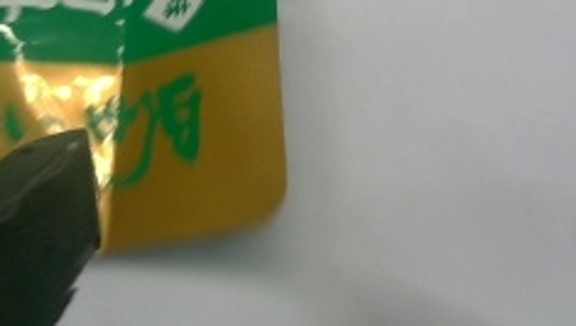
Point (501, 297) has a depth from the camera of 15.1 cm.
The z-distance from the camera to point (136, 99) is 16.1 cm.
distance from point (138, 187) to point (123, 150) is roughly 1.4 cm
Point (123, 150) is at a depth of 15.6 cm.
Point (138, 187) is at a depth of 15.0 cm.
